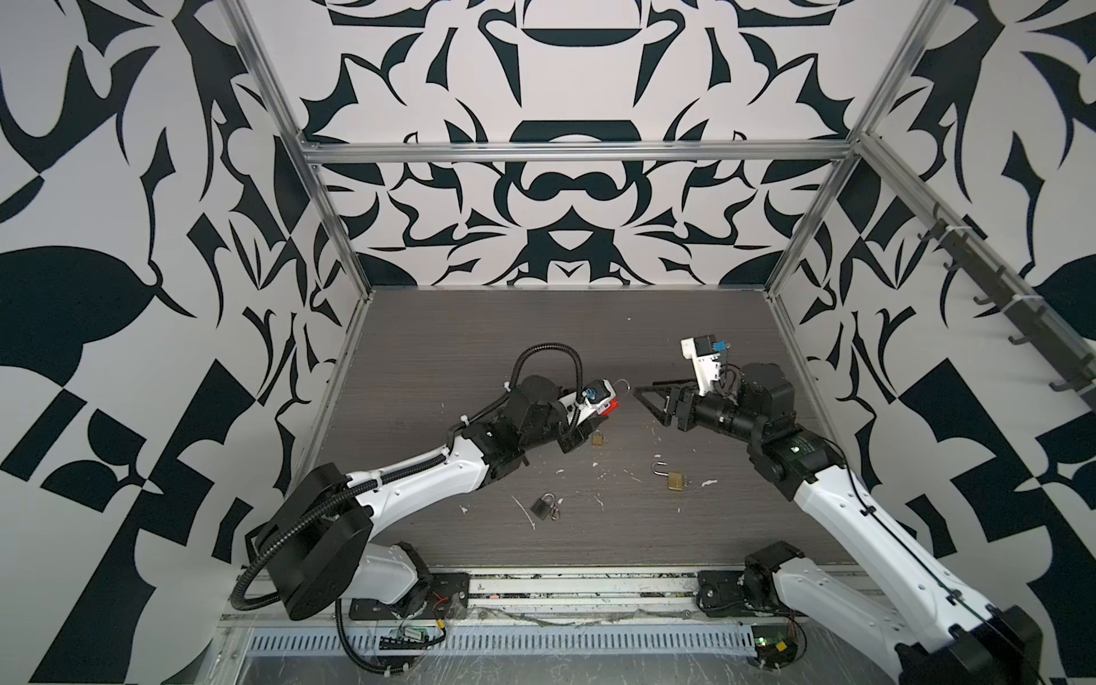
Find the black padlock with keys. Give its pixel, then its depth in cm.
(546, 507), 85.0 cm
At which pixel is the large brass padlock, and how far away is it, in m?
(675, 480), 0.882 m
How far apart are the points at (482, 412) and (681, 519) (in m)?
0.476
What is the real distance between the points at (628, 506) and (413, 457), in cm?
49.7
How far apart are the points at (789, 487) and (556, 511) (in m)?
0.447
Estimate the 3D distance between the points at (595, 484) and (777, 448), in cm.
42.5
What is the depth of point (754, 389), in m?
0.577
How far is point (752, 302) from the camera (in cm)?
126.2
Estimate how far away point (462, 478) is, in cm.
55.9
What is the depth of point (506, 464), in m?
0.606
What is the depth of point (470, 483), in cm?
57.8
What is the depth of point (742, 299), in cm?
126.1
